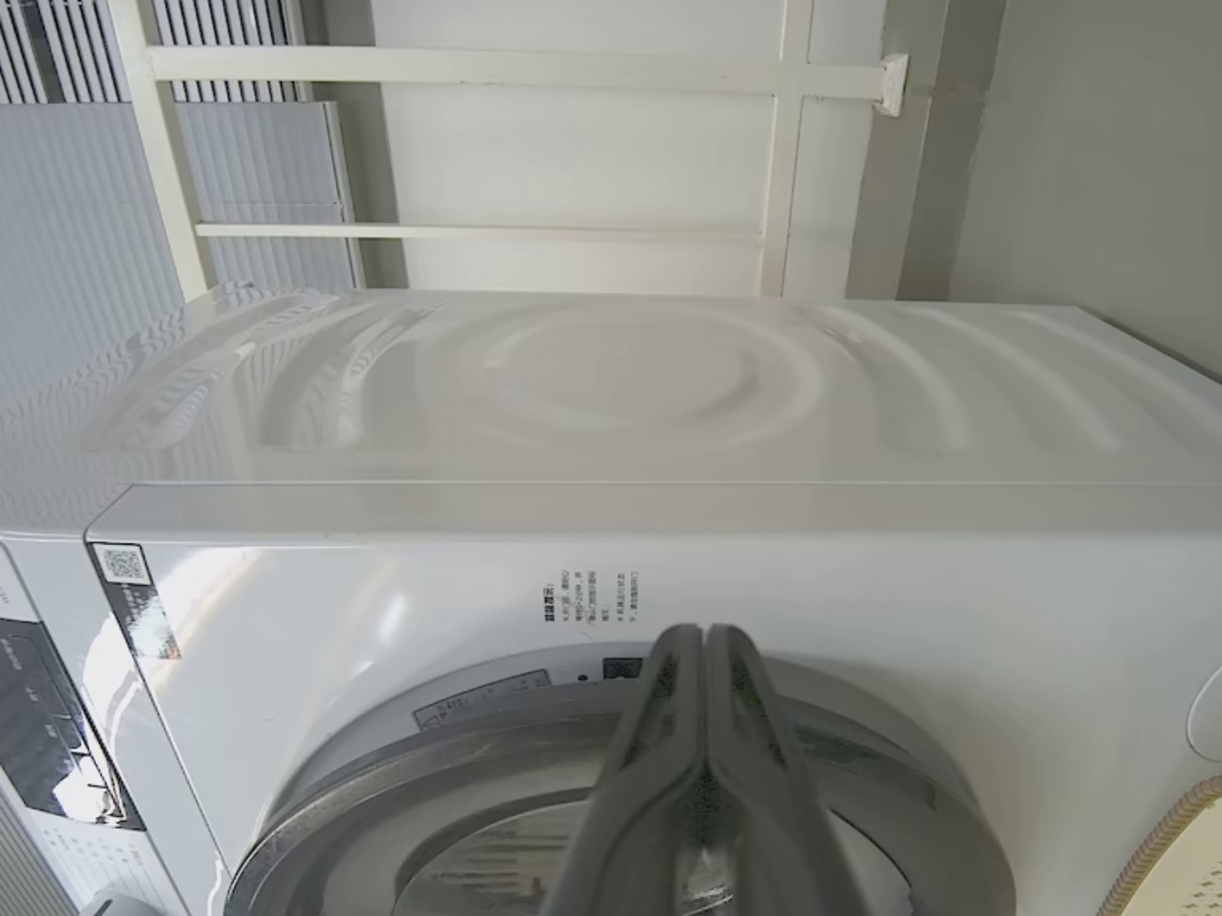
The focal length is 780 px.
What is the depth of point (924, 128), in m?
0.926
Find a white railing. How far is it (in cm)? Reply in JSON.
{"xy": [784, 77], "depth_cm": 97.3}
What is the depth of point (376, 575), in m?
0.353
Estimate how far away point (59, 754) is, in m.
0.389
